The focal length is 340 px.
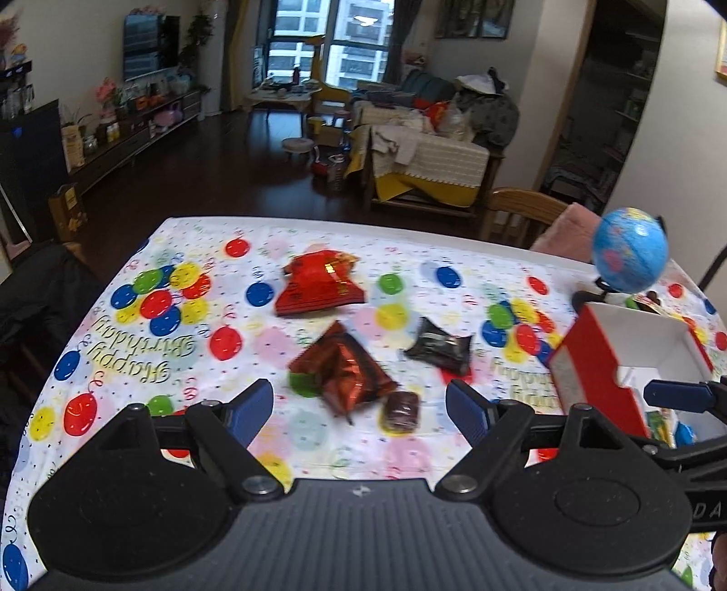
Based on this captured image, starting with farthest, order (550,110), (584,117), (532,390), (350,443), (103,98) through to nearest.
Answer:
(584,117)
(103,98)
(550,110)
(532,390)
(350,443)

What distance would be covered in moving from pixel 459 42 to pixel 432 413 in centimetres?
346.6

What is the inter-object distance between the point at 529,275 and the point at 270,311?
0.436 m

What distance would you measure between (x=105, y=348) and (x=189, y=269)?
0.168 m

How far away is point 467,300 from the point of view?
0.467 m

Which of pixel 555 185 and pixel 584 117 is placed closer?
pixel 555 185

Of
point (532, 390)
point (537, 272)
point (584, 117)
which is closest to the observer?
point (532, 390)

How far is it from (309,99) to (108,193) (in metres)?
2.015

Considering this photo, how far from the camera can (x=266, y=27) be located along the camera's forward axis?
336.4cm

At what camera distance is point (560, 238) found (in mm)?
837

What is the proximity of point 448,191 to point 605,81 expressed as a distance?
330.0 cm

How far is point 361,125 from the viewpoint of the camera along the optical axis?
2315 mm

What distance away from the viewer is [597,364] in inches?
11.73

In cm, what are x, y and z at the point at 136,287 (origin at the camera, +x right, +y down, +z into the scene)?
(-30.2, -2.1, 39.0)

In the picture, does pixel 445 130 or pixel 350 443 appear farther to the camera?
pixel 445 130

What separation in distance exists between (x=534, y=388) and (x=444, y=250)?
28.1cm

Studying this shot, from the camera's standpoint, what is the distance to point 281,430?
0.953 feet

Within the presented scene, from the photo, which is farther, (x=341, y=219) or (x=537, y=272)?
(x=341, y=219)

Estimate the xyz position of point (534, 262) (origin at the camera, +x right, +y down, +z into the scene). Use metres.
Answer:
(0.331, -0.077, 0.584)

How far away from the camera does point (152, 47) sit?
7.410 ft

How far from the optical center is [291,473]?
0.859 feet

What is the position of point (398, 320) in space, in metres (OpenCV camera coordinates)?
(0.048, 0.022, 0.419)

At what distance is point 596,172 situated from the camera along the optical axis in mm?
2757
